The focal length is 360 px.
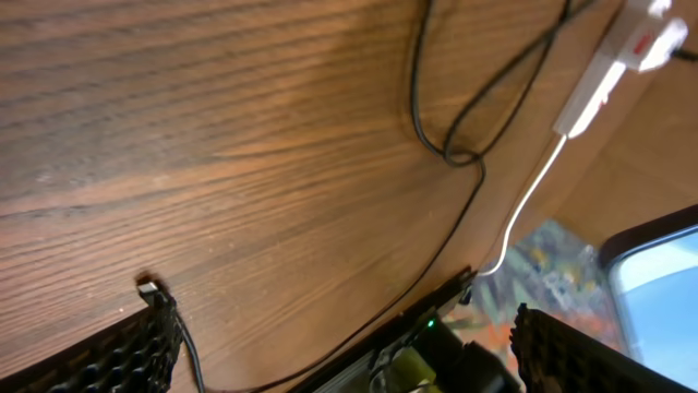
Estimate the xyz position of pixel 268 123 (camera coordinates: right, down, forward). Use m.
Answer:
(-0.040, -0.036, 0.177)

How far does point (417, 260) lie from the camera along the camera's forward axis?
43.6 cm

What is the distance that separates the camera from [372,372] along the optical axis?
53.2 cm

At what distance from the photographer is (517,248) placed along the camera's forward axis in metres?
1.031

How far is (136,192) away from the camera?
0.155 m

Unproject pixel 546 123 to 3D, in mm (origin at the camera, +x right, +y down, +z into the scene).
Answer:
(243, -90, 435)

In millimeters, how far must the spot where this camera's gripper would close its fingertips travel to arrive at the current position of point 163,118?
110

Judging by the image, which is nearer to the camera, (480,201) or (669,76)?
(480,201)

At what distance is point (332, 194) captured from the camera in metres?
0.246

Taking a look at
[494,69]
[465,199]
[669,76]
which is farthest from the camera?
[669,76]

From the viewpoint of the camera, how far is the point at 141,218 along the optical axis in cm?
16.4

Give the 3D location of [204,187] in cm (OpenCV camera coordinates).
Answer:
(-7.2, -0.5, 17.5)

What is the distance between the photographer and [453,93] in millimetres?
263

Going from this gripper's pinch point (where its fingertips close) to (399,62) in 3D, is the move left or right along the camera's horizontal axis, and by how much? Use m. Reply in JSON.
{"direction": "right", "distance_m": 0.030}

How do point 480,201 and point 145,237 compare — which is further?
point 480,201

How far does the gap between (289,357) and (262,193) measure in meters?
0.242

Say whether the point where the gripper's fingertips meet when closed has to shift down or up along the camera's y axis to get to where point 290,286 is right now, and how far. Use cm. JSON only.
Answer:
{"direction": "down", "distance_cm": 3.9}

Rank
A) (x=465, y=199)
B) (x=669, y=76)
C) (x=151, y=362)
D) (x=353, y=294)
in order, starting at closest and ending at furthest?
(x=151, y=362) < (x=353, y=294) < (x=465, y=199) < (x=669, y=76)

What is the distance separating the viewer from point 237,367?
31.5cm

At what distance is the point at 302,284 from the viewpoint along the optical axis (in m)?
0.296

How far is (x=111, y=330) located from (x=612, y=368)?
0.098m

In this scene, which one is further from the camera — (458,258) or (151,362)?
(458,258)

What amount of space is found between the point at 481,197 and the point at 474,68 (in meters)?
0.221

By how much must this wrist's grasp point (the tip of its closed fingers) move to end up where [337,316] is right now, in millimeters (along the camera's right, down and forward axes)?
(-13, 96, 292)

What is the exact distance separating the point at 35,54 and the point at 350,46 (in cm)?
12.5

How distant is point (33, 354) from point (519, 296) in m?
1.155

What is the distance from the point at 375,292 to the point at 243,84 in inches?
12.38
